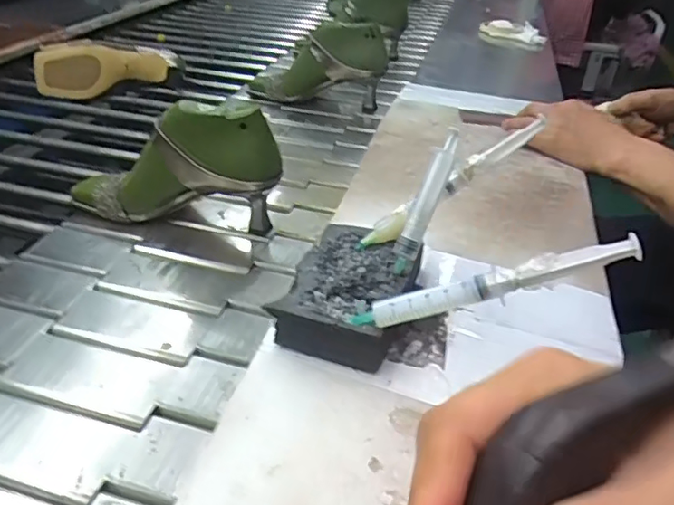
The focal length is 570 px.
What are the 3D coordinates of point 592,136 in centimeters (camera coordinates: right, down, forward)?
(30.1, -13.7, 67.1)

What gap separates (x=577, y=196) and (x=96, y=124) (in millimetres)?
677

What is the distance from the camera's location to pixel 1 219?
62.4cm

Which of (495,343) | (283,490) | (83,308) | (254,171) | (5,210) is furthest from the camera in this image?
(5,210)

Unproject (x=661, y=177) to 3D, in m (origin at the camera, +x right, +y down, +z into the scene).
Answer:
(0.340, -0.078, 0.597)

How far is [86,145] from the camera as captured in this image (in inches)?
30.81

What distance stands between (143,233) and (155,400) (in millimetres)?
241

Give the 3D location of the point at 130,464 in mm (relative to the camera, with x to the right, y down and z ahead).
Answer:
(-135, 139, 373)

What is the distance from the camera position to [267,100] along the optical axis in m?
0.951

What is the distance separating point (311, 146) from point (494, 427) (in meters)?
0.689

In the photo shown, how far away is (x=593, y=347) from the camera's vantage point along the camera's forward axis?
415 millimetres

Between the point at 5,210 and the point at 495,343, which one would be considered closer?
the point at 495,343

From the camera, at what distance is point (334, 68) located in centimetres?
91.0

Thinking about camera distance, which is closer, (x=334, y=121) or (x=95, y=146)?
(x=95, y=146)

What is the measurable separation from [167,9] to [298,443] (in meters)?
1.432

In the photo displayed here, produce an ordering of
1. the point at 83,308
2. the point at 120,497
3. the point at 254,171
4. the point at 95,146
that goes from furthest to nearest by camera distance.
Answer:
the point at 95,146, the point at 254,171, the point at 83,308, the point at 120,497

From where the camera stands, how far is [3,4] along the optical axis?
1720mm

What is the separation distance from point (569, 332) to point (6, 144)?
74.2 centimetres

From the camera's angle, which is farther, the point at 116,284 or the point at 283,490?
the point at 116,284

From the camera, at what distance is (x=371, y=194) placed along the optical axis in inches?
23.44

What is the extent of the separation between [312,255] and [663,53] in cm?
223.1

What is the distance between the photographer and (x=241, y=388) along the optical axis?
1.196 feet

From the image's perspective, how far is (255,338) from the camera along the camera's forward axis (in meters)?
0.470
